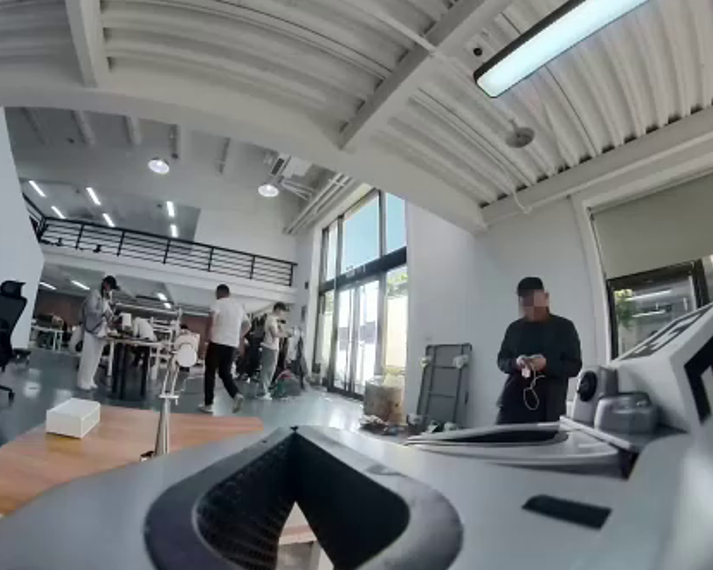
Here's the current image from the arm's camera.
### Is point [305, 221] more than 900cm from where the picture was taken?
no

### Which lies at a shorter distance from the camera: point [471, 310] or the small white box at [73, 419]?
small white box at [73, 419]

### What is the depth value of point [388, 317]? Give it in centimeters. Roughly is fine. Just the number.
476

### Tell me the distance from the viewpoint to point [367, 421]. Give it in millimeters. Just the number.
3197

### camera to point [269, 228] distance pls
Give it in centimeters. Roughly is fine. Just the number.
692

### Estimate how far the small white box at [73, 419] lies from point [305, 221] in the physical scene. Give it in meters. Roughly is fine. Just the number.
6.81

